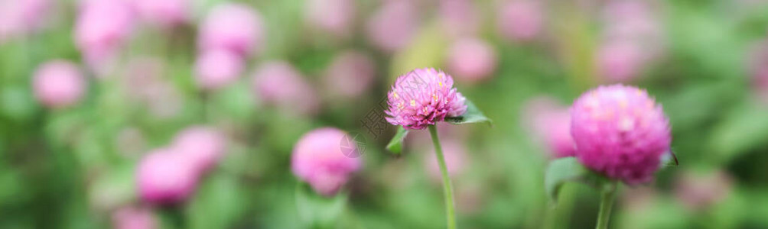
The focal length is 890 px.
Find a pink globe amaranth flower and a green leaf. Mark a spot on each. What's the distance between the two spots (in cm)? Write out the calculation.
Pink globe amaranth flower: at (619, 133), depth ~ 19.0 cm
Green leaf: at (570, 175), depth ~ 18.5 cm
Gap across the image ~ 1.5 cm
Depth gap = 19.0 - 18.5 = 0.5 cm
Straight-line distance = sqrt(gap across the image**2 + depth gap**2) = sqrt(1.5**2 + 0.5**2) = 1.6 cm
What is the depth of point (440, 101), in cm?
20.3
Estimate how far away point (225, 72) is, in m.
0.429
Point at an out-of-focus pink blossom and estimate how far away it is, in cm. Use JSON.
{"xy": [323, 160], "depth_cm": 30.6}
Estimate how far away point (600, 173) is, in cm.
19.1
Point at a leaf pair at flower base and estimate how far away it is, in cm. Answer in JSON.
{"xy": [455, 120], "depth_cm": 20.7}
